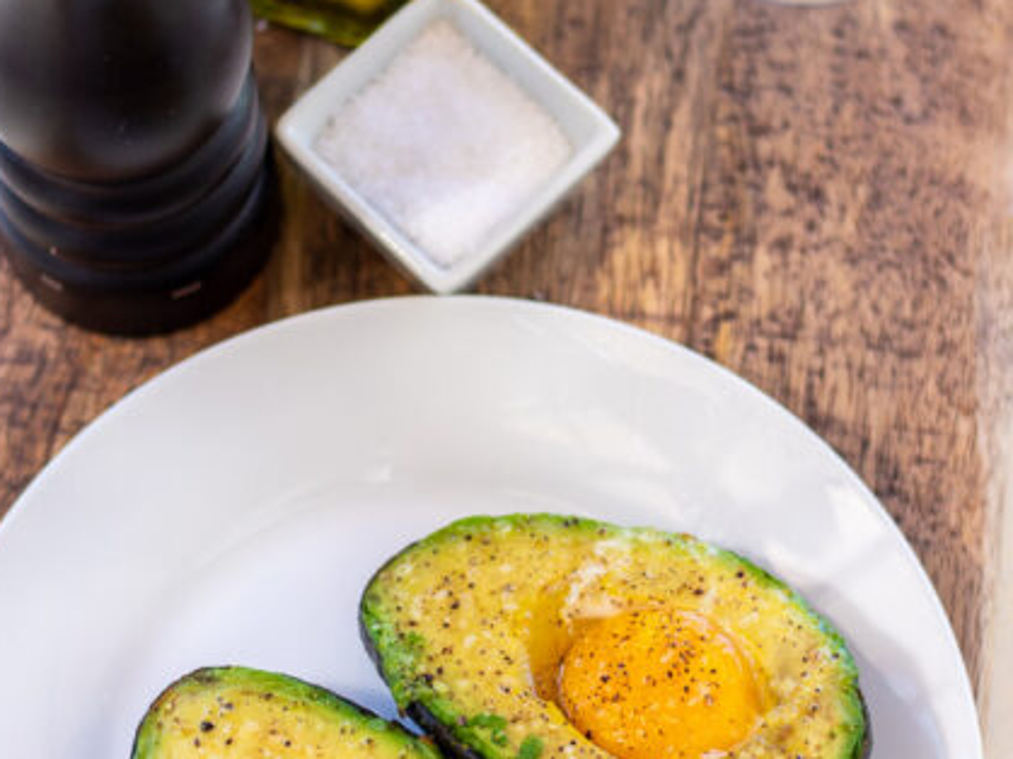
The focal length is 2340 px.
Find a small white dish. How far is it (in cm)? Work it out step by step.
Location: (508, 64)
Edge pixels: (279, 138), (610, 119)
Apparent span = sqrt((610 - 279)^2 + (138 - 119)^2) = 332 px
True span: about 7.3 cm
Distance = focal length * true span / apparent span = 2340 * 7.3 / 332 = 51.5 cm
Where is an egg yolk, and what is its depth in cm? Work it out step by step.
Location: (658, 687)
Edge pixels: (559, 675), (765, 702)
Apparent span = sqrt((765 - 559)^2 + (702 - 675)^2) = 208 px
True span: about 4.1 cm
Distance = focal length * true span / apparent span = 2340 * 4.1 / 208 = 46.1 cm
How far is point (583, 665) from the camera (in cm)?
47.1
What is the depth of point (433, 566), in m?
0.47
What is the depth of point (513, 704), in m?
0.46
